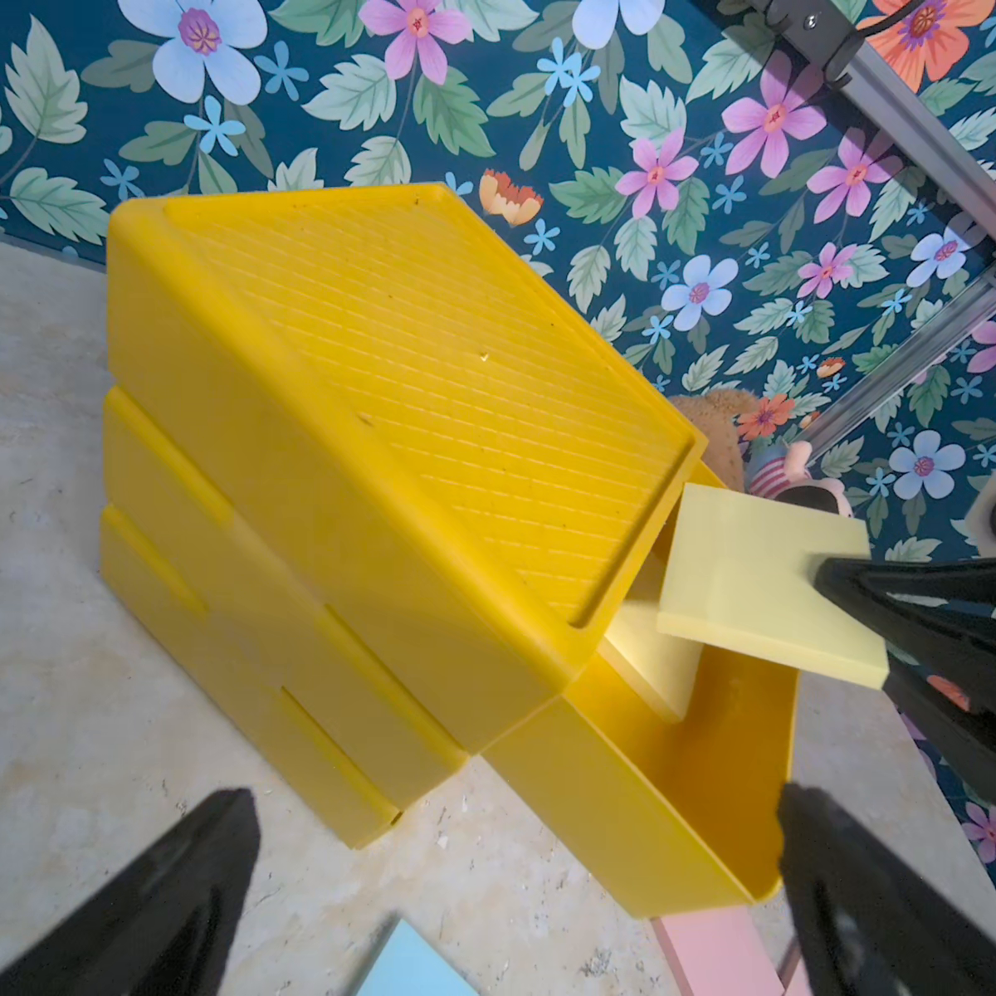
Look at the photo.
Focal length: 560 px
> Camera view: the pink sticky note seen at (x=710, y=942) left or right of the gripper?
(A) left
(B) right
B
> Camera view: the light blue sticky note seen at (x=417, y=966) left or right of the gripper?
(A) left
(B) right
A
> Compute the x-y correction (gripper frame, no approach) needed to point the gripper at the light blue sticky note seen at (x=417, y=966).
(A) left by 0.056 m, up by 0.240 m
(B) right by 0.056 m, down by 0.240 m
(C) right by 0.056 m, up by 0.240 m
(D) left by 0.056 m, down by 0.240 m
D
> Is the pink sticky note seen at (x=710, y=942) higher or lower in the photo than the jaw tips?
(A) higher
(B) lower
B
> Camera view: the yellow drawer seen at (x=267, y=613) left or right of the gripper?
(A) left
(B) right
A
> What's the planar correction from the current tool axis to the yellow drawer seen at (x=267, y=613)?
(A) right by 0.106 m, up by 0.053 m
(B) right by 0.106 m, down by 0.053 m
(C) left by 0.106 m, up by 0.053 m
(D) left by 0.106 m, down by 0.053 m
D
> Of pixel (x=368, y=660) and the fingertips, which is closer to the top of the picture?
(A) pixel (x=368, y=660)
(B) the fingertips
A
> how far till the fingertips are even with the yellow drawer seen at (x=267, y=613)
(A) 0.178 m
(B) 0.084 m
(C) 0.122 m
C
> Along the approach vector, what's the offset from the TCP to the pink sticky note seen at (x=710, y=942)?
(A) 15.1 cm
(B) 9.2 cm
A
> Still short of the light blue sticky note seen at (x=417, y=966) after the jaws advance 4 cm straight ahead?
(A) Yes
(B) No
A
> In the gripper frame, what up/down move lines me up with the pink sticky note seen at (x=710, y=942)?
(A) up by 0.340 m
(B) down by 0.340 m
B
